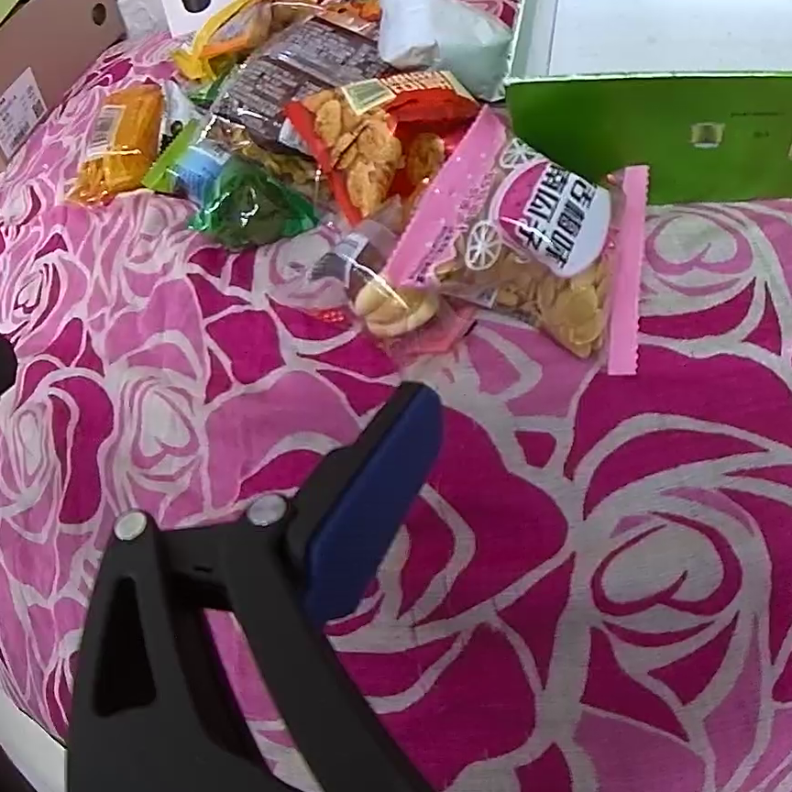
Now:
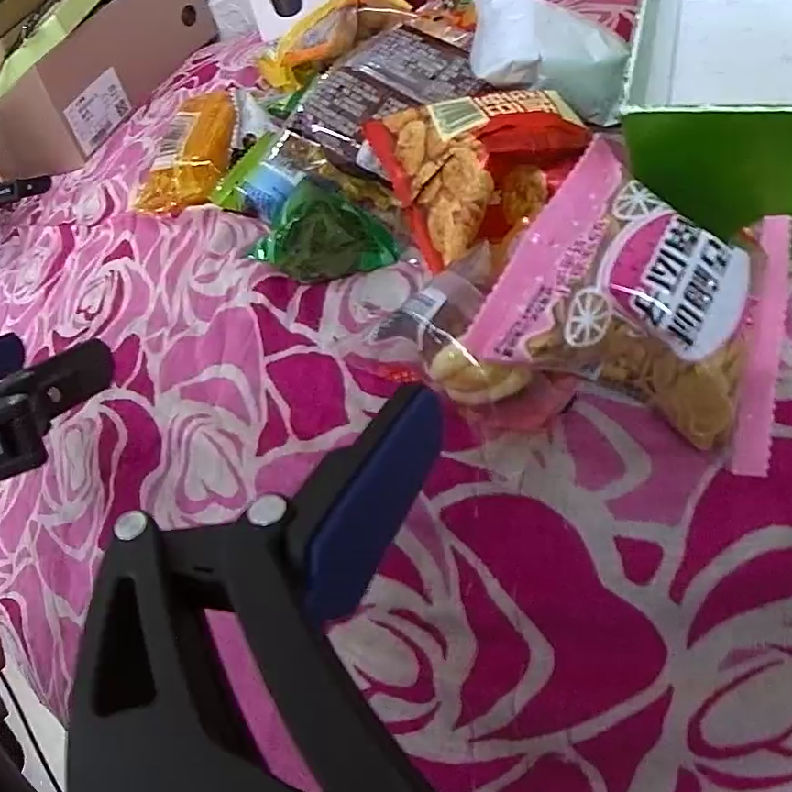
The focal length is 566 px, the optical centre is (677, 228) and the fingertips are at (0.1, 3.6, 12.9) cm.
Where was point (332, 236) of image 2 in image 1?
[260, 205]
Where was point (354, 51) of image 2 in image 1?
[269, 42]
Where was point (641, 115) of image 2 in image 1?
[520, 85]
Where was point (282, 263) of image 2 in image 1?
[217, 232]
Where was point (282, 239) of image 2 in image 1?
[217, 210]
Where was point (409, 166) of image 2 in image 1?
[327, 138]
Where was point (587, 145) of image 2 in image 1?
[477, 114]
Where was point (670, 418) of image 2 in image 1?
[554, 334]
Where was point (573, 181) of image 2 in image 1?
[466, 144]
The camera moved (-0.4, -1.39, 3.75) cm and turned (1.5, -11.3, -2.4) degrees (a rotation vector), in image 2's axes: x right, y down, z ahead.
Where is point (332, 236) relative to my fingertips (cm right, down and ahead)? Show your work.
Match in image 1: (260, 205)
Lens distortion: too large to triangulate
Estimated depth ≈ 18.9 cm
Right of the camera ≈ -13.3 cm
Down from the camera ≈ 0.3 cm
From the fingertips = (right, down, depth) - fingertips = (-13.3, 0.3, 18.9) - (0.1, 3.6, 12.9) = (-13.4, -3.3, 6.0) cm
Is that point where the fingertips would close? no
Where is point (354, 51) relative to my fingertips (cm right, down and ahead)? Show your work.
Match in image 1: (269, 42)
Lens distortion: too large to triangulate
Estimated depth ≈ 22.8 cm
Right of the camera ≈ -15.4 cm
Down from the camera ≈ -8.4 cm
From the fingertips = (right, down, depth) - fingertips = (-15.4, -8.4, 22.8) - (0.1, 3.6, 12.9) = (-15.5, -12.0, 9.9) cm
Is that point where the fingertips would close? no
